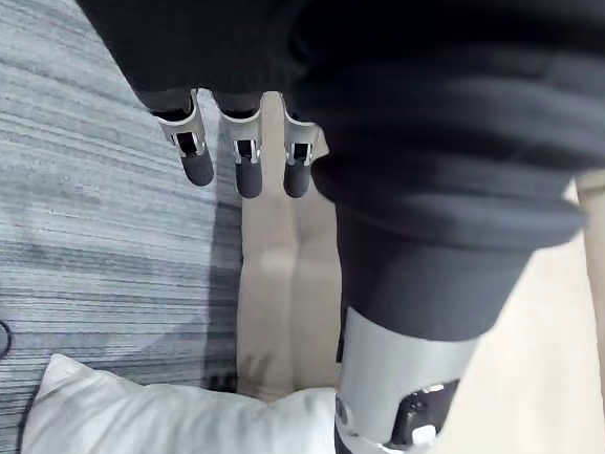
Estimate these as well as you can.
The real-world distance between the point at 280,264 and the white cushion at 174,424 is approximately 0.234 metres.
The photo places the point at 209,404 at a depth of 0.307 metres.
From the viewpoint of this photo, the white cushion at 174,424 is 0.299 metres away.
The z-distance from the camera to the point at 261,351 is 0.469 metres.
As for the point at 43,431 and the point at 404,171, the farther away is the point at 43,431.
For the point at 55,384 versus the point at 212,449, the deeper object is the point at 55,384.
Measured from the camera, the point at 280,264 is 0.473 metres away.
